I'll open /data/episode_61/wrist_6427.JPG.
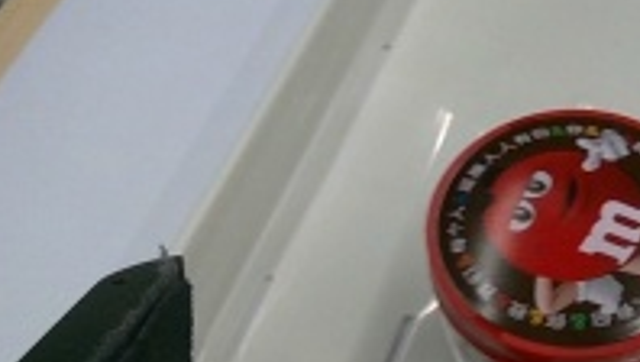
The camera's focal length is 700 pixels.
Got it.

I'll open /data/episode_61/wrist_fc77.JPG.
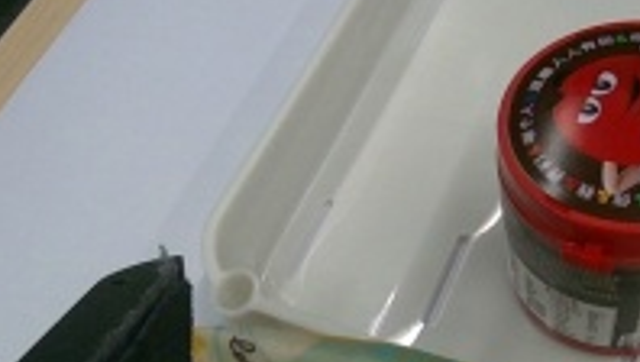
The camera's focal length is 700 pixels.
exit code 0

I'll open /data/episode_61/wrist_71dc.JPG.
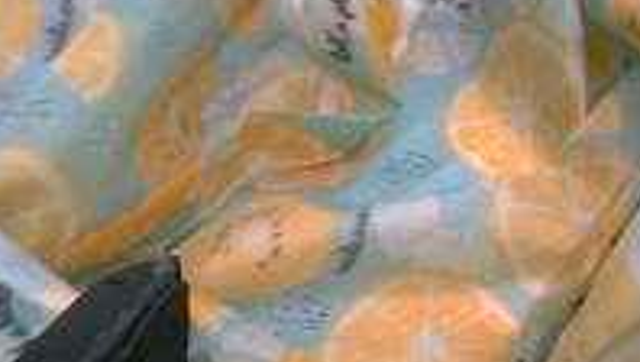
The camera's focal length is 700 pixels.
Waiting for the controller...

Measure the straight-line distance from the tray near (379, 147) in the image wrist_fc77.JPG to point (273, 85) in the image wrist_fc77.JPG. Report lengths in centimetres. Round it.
7
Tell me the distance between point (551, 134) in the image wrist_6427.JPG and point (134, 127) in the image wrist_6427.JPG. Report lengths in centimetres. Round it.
22
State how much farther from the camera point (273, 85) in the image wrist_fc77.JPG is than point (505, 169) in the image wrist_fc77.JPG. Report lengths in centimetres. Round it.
16
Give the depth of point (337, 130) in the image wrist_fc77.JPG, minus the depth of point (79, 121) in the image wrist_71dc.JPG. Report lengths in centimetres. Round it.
13
